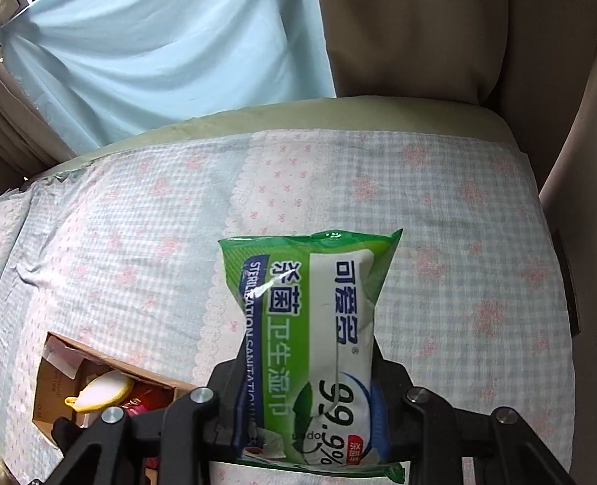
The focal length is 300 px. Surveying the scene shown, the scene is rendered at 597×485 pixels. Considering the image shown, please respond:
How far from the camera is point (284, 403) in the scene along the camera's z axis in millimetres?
79

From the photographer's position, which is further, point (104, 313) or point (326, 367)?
point (104, 313)

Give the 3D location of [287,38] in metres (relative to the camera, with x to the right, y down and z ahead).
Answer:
(-0.035, -0.579, 0.718)

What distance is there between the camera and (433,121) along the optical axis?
0.529 m

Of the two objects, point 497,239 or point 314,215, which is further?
point 314,215

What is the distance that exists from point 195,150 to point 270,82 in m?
0.391

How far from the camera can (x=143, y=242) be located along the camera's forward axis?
546 millimetres

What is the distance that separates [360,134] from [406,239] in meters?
0.238

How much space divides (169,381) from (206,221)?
302 mm

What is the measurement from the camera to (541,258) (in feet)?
1.119

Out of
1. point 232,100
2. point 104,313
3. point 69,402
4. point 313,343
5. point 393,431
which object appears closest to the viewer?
point 393,431

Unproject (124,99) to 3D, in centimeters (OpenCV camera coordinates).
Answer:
(-66.7, -55.7, 92.7)

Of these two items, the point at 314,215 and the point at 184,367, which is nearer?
the point at 184,367

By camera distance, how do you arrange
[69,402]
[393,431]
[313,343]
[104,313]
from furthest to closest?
1. [104,313]
2. [69,402]
3. [313,343]
4. [393,431]

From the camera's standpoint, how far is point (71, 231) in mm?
651

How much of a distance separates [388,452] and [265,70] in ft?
3.153

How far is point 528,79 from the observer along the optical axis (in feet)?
1.379

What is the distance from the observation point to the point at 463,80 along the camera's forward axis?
0.497 m

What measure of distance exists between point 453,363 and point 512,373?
0.086 m

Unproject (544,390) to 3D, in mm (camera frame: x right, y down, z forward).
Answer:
(312, 182, 252)

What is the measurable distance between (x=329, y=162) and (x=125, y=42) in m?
0.829

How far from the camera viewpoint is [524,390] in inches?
10.46

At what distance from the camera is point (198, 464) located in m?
0.051
